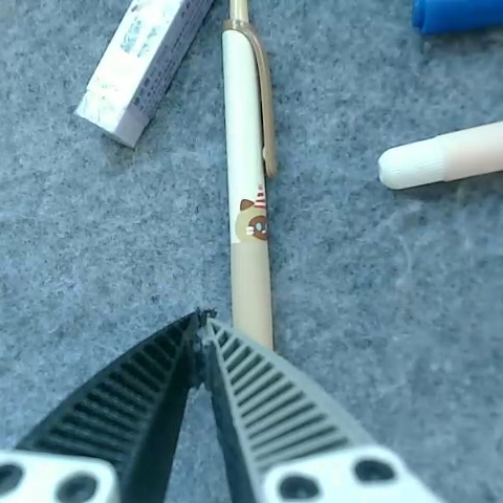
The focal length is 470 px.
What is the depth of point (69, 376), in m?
0.146
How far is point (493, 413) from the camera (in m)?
0.120
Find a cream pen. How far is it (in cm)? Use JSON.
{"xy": [248, 189], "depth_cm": 13.5}
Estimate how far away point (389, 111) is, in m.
0.136
